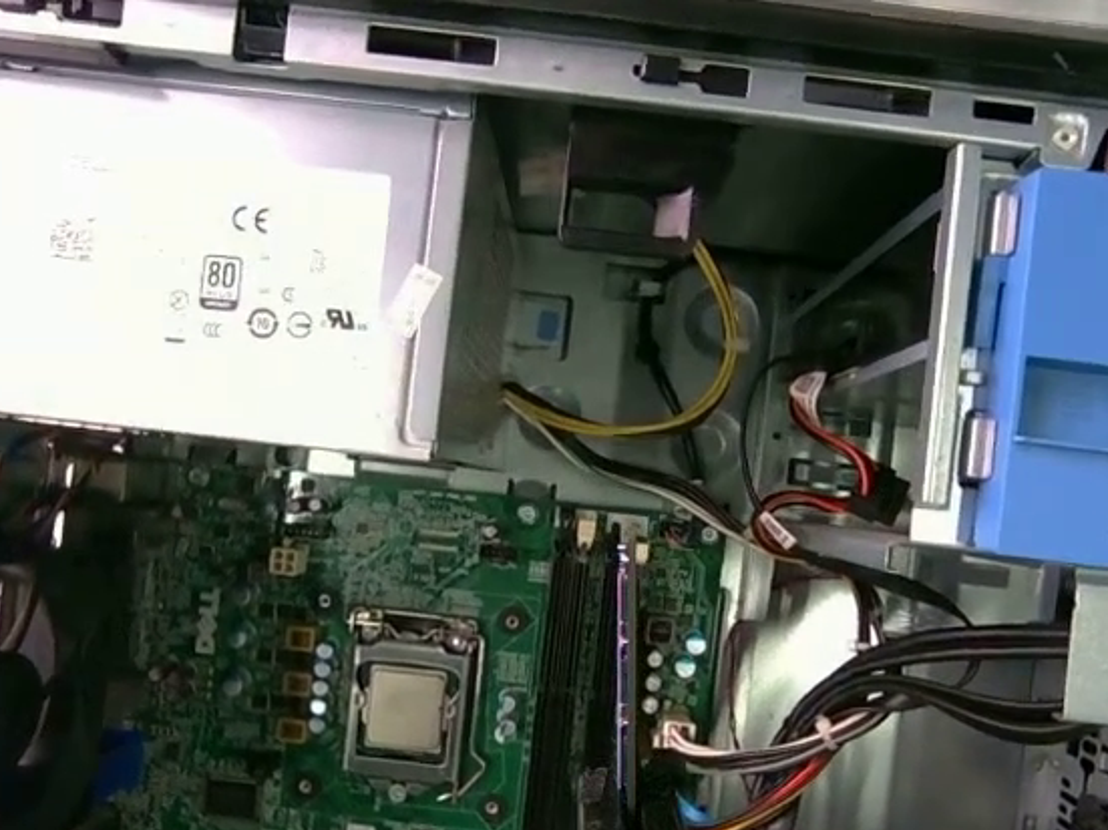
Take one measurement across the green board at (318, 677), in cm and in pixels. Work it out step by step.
Actual size ≈ 15.6 cm
Edge pixels: (140, 667), (531, 691)
Size in pixels = √((531 - 140)² + (691 - 667)²) = 392 px
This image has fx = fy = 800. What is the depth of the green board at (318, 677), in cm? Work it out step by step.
Distance from the camera = focal length × actual size / size in pixels = 800 × 15.6 / 392 = 31.8 cm
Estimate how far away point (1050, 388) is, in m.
0.168
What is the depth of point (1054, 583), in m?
0.274
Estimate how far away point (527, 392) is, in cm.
30.2
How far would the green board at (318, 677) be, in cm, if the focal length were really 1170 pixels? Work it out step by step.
Distance from the camera = focal length × actual size / size in pixels = 1170 × 15.6 / 392 = 46.6 cm
